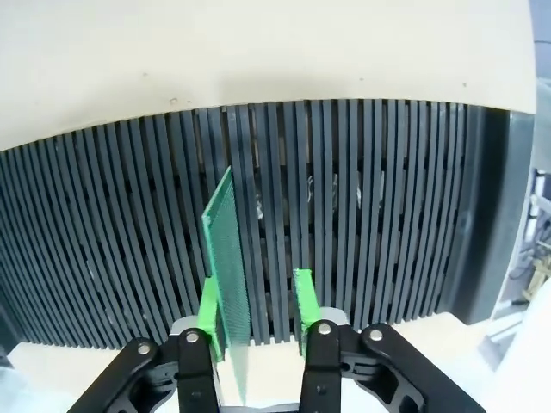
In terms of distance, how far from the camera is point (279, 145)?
0.181 metres

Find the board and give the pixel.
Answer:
(225, 249)

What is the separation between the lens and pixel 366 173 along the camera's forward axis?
7.50 inches

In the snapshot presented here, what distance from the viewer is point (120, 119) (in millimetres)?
180

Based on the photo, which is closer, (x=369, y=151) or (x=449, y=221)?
(x=369, y=151)

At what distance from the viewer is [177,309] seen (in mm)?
216

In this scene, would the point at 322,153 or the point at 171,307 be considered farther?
the point at 171,307

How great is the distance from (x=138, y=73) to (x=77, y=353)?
0.266m

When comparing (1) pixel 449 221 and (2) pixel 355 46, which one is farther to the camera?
(1) pixel 449 221

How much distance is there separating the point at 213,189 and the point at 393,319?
0.592 feet

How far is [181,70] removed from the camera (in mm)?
174

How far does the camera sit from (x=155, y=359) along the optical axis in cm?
8.8

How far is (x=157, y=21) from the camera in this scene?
0.160 meters

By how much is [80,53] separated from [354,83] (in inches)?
7.33

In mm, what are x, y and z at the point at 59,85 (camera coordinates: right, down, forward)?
(-150, -89, 165)

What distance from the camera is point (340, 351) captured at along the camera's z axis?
0.095 meters

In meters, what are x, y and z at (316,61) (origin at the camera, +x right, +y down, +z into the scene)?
(0.025, -0.097, 0.181)

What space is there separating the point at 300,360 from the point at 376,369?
0.200 metres

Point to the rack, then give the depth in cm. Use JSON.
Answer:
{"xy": [387, 216], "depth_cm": 20.3}
